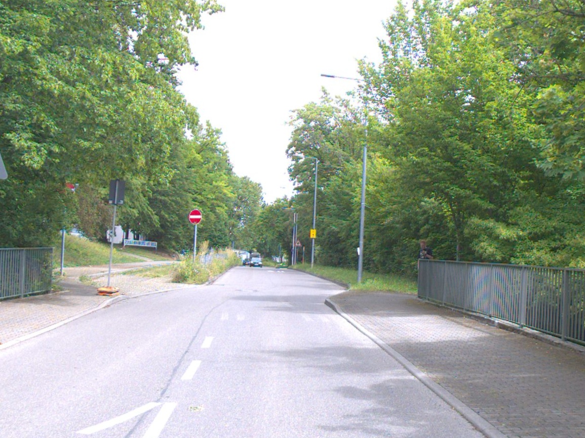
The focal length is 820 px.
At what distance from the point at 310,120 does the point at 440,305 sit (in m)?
45.6

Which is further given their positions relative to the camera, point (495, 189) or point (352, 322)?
point (495, 189)

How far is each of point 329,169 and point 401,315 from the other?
156ft

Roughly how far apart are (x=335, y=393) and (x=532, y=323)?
6.72 m

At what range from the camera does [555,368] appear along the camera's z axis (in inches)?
410

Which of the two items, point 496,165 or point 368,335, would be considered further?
point 496,165

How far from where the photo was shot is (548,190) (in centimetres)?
2139

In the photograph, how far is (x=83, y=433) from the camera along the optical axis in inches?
264

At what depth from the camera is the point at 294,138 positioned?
6211 centimetres

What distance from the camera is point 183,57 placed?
23222mm

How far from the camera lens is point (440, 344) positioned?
1301 cm

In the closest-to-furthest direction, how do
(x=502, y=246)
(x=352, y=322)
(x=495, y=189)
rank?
(x=352, y=322), (x=502, y=246), (x=495, y=189)

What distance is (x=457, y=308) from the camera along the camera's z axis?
19.1 m

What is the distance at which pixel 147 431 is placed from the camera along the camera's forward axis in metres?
6.76

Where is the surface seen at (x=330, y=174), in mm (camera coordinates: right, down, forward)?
(2925, -3278, 63188)

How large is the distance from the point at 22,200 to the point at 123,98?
3.62 meters

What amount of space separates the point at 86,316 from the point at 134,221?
6157cm

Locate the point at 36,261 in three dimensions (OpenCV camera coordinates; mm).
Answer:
(-6135, 979, 19782)

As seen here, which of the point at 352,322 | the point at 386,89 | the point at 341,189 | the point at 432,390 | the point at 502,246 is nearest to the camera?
the point at 432,390

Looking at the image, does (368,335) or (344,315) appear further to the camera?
(344,315)

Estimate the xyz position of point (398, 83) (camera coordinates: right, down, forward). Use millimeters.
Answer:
(2959, -3629, 22914)

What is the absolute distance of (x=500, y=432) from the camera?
668cm

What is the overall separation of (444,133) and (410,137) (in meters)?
1.25
